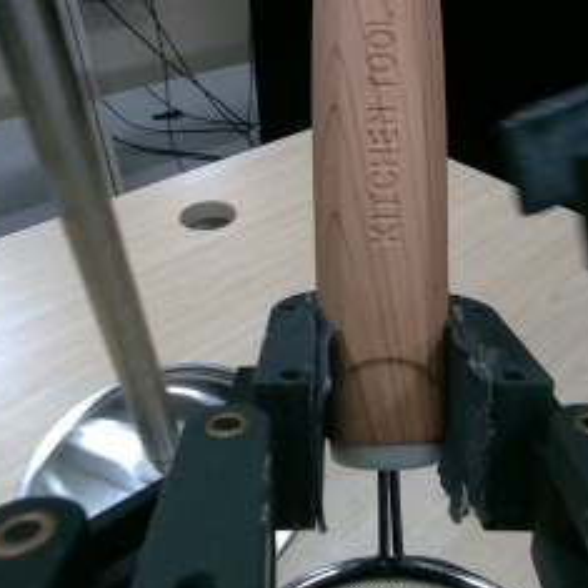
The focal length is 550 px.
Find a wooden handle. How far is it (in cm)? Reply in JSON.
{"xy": [381, 218], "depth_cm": 9.2}
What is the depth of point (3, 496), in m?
0.269
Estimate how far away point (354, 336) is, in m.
0.093
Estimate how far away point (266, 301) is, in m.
0.386
